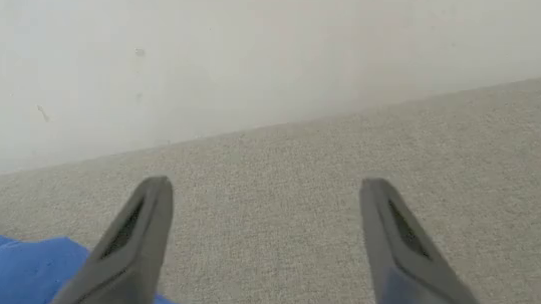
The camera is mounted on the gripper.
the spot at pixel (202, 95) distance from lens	21 inches
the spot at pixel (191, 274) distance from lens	11 inches
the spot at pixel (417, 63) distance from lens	20 inches
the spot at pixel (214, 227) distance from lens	13 inches
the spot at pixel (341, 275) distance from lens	11 inches
